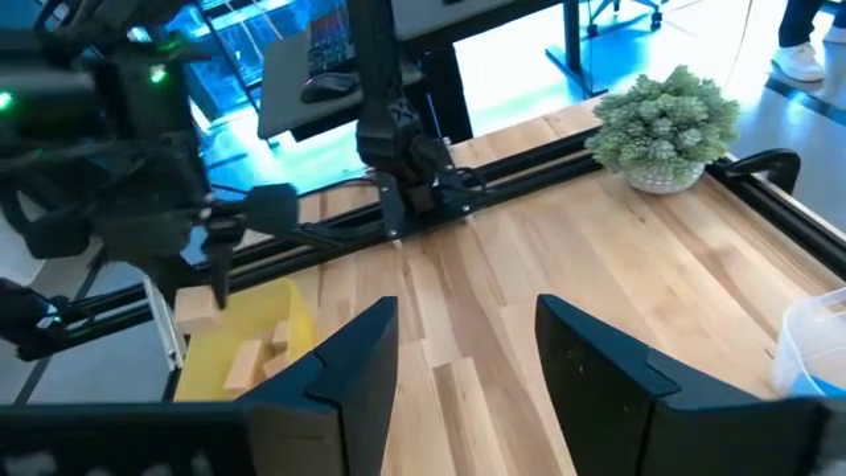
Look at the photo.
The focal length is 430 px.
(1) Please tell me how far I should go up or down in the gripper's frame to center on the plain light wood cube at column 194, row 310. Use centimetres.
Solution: down: 12.6 cm
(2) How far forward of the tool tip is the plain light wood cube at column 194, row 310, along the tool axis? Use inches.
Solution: 8.6 in
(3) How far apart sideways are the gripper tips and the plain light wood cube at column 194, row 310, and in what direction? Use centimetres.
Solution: left: 21.0 cm
